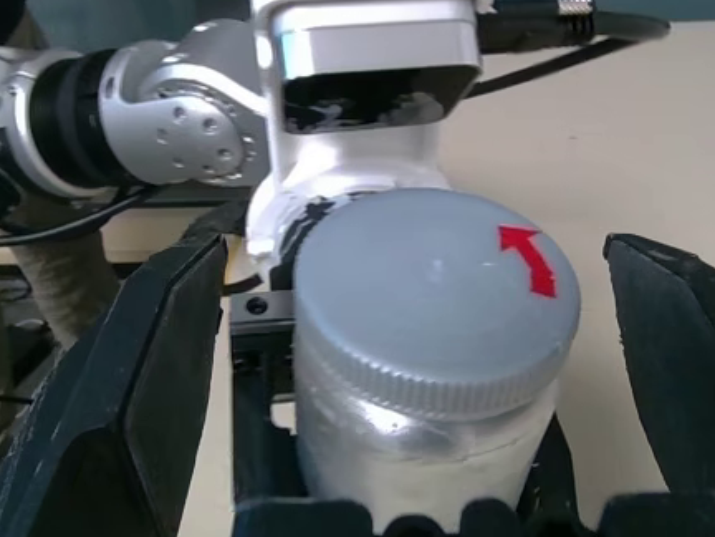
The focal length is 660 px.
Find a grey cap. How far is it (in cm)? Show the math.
Pixel: (437, 304)
Endpoints: (295, 285), (577, 320)
Apparent size = sqrt((577 - 295)^2 + (320 - 285)^2) = 284 px
Real size ≈ 4.3 cm
Distance = focal length * real size / apparent size = 660 * 4.3 / 284 = 10.0 cm
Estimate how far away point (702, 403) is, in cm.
8.8
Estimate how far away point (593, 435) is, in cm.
27.5
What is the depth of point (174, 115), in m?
0.217
